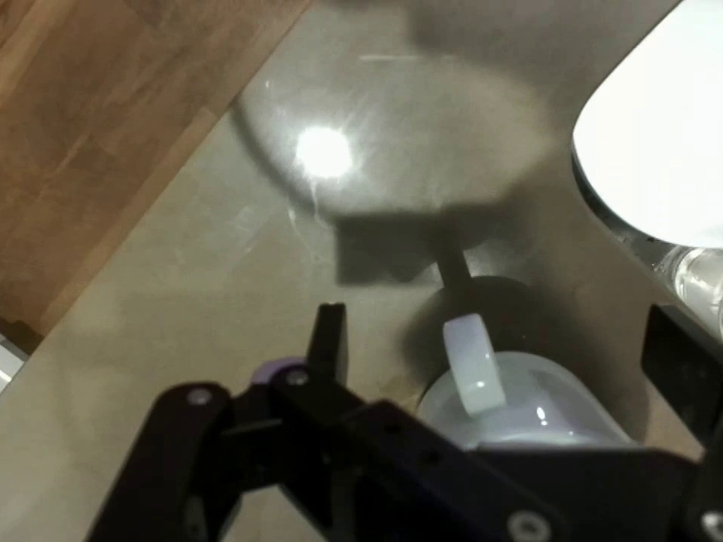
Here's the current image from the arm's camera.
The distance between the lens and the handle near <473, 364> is 16.9 centimetres.
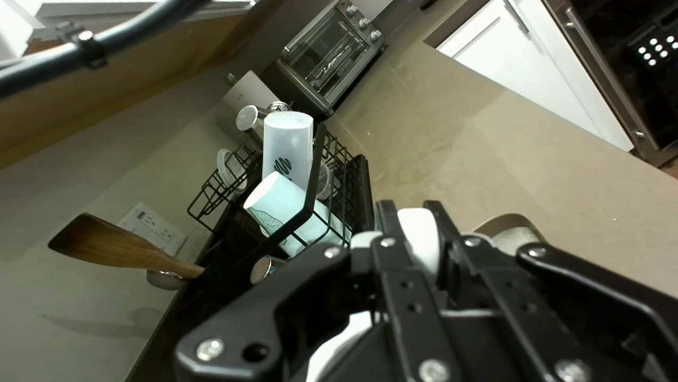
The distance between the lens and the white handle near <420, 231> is 14.4 centimetres.
